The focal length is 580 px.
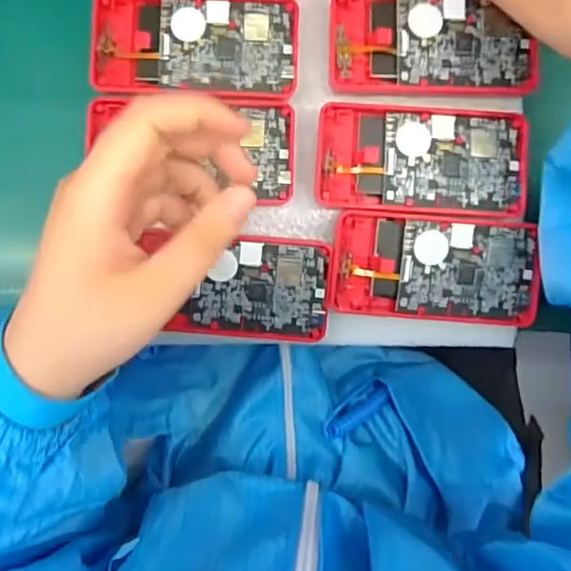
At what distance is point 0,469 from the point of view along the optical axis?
0.778ft

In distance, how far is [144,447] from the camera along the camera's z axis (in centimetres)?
47.5

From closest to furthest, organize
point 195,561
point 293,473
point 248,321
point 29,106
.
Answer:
1. point 195,561
2. point 248,321
3. point 293,473
4. point 29,106

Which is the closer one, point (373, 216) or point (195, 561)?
point (195, 561)

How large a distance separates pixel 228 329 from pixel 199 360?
0.171 metres

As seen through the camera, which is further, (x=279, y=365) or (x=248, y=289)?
(x=279, y=365)

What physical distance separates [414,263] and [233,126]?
158mm

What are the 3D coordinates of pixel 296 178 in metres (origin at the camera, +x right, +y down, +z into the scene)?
(0.007, -0.065, 0.349)

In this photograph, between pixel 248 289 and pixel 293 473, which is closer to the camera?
pixel 248 289

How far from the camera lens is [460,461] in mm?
468

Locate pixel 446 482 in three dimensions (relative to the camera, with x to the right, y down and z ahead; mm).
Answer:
(120, 147, 454)

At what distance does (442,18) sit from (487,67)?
3.9cm

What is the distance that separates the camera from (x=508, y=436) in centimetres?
53.4

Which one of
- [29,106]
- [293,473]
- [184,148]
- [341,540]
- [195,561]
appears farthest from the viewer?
[29,106]

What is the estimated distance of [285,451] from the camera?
0.447 m

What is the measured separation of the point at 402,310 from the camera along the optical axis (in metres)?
0.354

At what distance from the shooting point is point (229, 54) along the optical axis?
13.32 inches

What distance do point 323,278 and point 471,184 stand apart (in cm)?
10.2

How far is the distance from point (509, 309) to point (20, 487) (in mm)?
280

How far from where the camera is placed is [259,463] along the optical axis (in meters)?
0.440

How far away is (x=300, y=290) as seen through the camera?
34.6 centimetres

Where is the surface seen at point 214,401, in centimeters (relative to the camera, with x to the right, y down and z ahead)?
(-5.9, 9.3, 47.5)

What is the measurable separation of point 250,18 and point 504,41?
152mm
